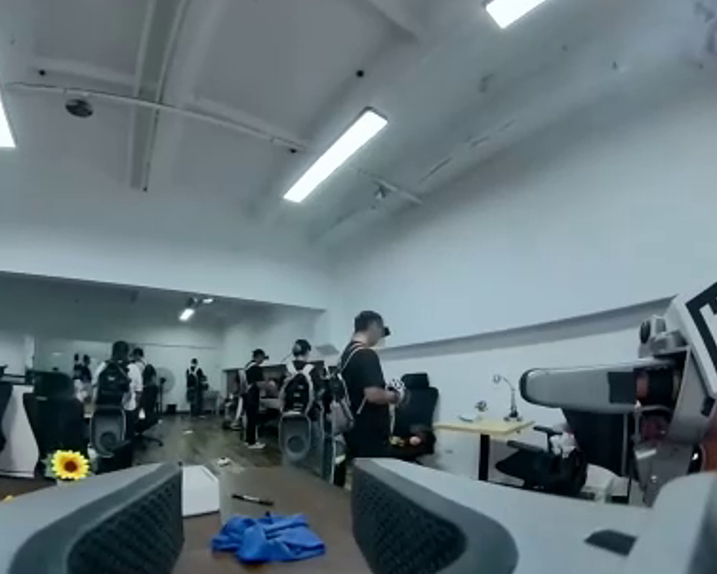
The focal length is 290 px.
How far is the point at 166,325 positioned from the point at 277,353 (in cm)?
208.5

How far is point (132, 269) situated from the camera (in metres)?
2.45

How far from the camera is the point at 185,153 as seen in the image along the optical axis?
2561 mm

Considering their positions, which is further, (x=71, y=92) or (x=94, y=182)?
(x=94, y=182)

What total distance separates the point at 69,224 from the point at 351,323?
3.67 meters

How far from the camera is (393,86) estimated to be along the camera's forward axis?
2168 mm

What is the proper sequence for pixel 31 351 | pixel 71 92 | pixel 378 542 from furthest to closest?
1. pixel 31 351
2. pixel 71 92
3. pixel 378 542

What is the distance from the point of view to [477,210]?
2.89 meters

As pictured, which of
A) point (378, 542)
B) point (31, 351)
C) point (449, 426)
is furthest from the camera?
point (31, 351)

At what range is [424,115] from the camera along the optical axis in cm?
248.5

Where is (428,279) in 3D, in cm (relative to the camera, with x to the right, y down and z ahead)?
(74.9, -8.6, 323.1)

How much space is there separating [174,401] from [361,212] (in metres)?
4.28

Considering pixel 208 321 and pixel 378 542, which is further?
pixel 208 321

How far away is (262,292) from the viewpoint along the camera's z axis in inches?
137.48

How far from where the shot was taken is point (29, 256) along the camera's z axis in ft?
5.54

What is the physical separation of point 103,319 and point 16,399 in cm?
268.1

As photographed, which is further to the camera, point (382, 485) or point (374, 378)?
point (374, 378)

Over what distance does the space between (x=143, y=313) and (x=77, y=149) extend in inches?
117.04

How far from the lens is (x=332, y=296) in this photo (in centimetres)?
427.9

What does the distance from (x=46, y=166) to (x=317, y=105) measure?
3016 millimetres

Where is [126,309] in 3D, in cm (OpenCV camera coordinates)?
(-384.2, 30.0, 381.2)

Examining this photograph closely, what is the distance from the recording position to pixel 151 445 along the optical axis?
3.06m

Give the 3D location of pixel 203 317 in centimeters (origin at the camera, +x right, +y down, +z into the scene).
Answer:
(-280.2, 52.3, 471.3)
